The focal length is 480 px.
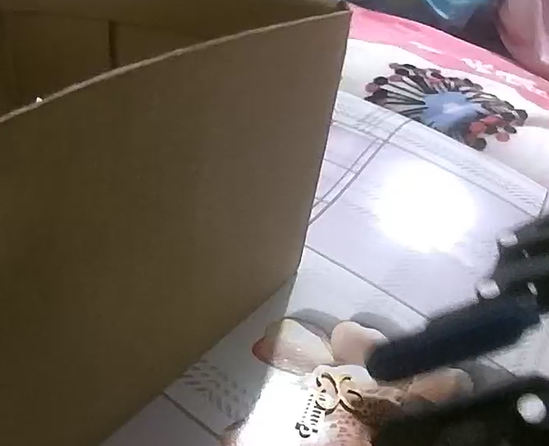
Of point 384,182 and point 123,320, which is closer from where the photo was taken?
point 123,320

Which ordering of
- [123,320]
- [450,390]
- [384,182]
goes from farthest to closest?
[384,182] → [450,390] → [123,320]

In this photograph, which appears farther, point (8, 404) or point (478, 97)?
point (478, 97)

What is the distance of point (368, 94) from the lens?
350 mm

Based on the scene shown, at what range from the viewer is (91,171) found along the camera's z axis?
0.256 ft

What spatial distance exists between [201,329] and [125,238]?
0.062 meters

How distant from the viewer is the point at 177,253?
0.115m

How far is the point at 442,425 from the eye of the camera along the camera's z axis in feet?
0.376

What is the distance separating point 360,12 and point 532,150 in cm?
34.2

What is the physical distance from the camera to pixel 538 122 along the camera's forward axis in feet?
1.087

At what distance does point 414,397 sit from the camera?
0.159m

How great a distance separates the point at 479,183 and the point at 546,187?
0.067 metres

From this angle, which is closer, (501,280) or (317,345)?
(501,280)

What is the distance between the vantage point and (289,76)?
120mm

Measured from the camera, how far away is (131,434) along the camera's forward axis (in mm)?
133

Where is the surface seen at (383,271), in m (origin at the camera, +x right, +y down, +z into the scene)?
(0.048, 0.020, 0.209)

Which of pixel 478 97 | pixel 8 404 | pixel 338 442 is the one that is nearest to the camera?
pixel 8 404

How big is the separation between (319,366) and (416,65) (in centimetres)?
29.1

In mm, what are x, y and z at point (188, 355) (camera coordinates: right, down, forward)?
(-28, 43, 151)

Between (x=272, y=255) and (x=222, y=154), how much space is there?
6.3 centimetres

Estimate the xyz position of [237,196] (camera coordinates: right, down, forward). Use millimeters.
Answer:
(-10, -7, 127)

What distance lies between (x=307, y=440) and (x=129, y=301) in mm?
76

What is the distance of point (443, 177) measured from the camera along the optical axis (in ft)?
0.858
